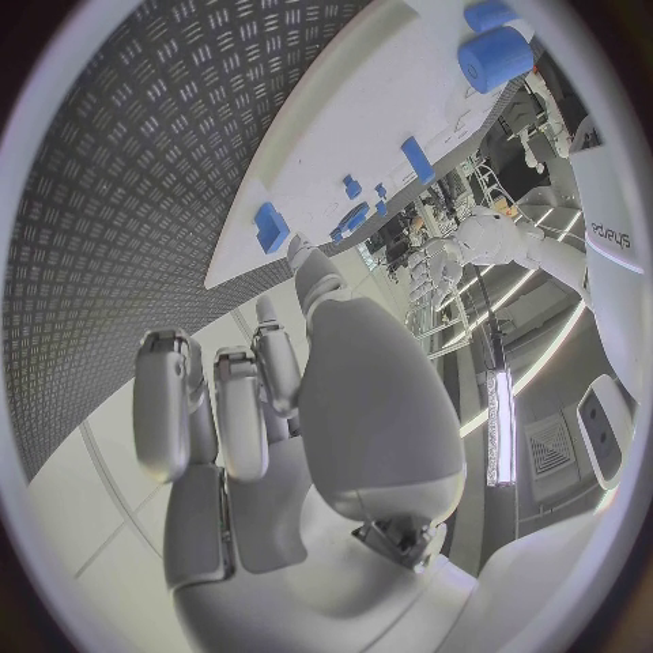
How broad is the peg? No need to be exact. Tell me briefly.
Probably around 2cm.

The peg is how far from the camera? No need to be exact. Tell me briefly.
I'd estimate 12cm.

